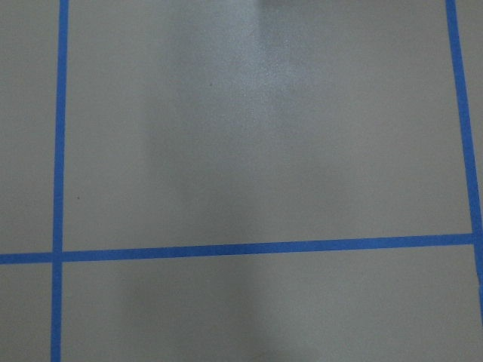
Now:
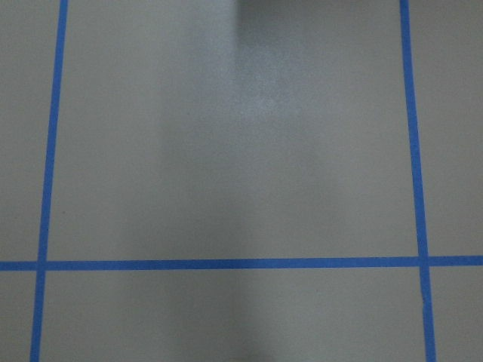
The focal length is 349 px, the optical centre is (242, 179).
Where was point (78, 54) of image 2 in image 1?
[85, 25]
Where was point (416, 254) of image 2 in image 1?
[469, 231]
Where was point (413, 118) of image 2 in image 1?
[460, 80]
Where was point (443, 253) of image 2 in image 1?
out of view
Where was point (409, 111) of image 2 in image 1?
[455, 73]
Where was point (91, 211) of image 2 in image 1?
[108, 196]
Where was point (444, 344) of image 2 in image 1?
out of view
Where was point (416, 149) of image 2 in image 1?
[464, 115]
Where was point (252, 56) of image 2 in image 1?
[277, 19]
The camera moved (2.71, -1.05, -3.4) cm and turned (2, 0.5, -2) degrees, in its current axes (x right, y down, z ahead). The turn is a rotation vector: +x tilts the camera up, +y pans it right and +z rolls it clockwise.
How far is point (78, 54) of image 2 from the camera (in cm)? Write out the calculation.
Match in image 1: (85, 25)
Lens distortion: small
Corrected for the turn = (85, 25) rotated by (-2, -0.5, 2) degrees = (89, 33)
Disparity in y = 33 - 54 = -21 px
Pixels from centre = 33 - 179 = -146 px
Depth = (focal length × move down - pixels from centre × move ahead) / disparity = (349 × (-1.05) - (-146) × (-3.4)) / (-21) = (-366.45 - 496.4) / (-21) = -862.85 / (-21) = 41.1 cm
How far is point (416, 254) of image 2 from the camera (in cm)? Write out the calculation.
Match in image 1: (469, 231)
Lens distortion: small
Corrected for the turn = (469, 231) rotated by (-2, -0.5, 2) degrees = (464, 251)
Disparity in x = 464 - 416 = 48 px
Pixels from centre = 464 - 242 = 222 px
Depth = (focal length × move right - pixels from centre × move ahead) / disparity = (349 × 2.71 - 222 × (-3.4)) / 48 = (945.79 - (-754.8)) / 48 = 1700.59 / 48 = 35.4 cm
